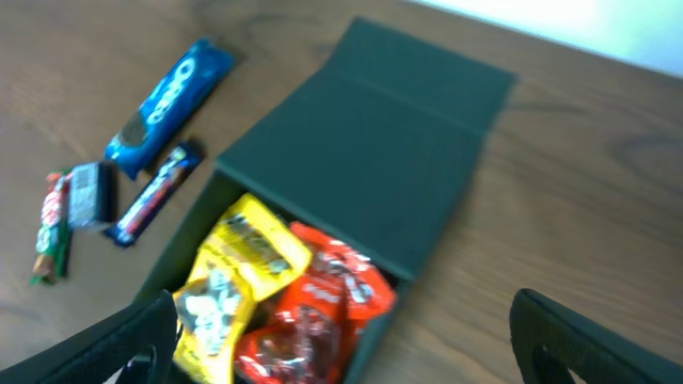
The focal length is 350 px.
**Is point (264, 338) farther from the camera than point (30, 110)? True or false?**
false

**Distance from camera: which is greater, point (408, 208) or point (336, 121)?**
point (336, 121)

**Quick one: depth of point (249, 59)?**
43.4 centimeters

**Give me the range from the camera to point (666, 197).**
31.2 centimeters

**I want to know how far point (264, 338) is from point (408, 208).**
17.0 centimeters

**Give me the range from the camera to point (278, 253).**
32.1 centimeters

